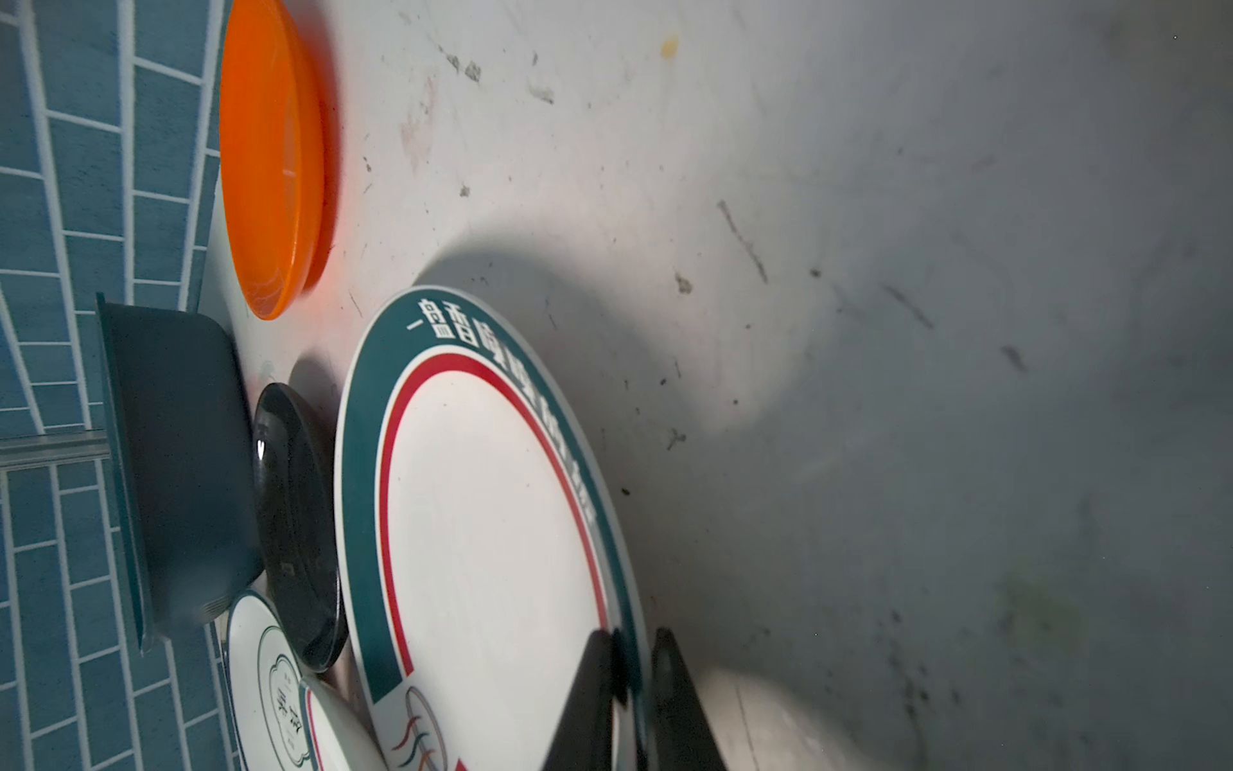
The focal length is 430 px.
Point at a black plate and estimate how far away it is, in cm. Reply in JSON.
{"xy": [293, 453], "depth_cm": 26.6}
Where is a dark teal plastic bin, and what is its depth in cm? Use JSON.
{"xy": [173, 392], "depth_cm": 32.7}
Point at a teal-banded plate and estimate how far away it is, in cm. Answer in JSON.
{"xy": [481, 547], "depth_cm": 14.4}
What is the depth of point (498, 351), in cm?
11.1
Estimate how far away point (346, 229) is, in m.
0.206
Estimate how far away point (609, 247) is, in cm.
10.7
